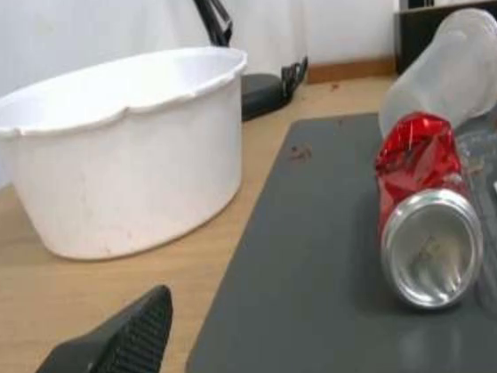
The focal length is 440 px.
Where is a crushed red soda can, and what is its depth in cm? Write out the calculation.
Position in the image: (428, 215)
Edge pixels: (380, 214), (473, 207)
Span in the image = sqrt((473 - 380)^2 + (214 - 207)^2) = 93 px
Real span: about 5.0 cm
Distance = focal length * real span / span in the image = 440 * 5.0 / 93 = 23.7 cm
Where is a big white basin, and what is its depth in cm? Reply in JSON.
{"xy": [121, 143], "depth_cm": 30.8}
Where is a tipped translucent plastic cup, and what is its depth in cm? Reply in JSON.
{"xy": [450, 68], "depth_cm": 43.6}
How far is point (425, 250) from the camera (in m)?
0.237
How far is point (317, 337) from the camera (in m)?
0.247
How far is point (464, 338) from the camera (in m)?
0.229
